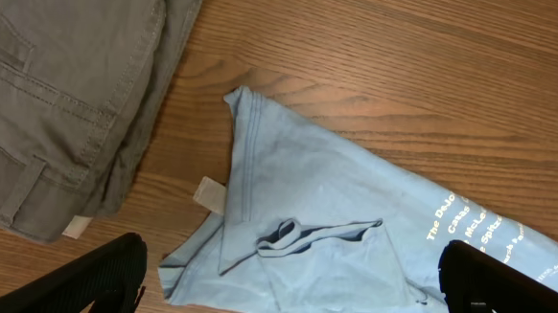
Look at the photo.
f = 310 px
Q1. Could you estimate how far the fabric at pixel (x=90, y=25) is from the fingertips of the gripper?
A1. It's 19.8 cm.

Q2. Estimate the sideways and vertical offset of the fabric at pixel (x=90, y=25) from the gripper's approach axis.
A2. It's 13.1 cm left and 5.2 cm up.

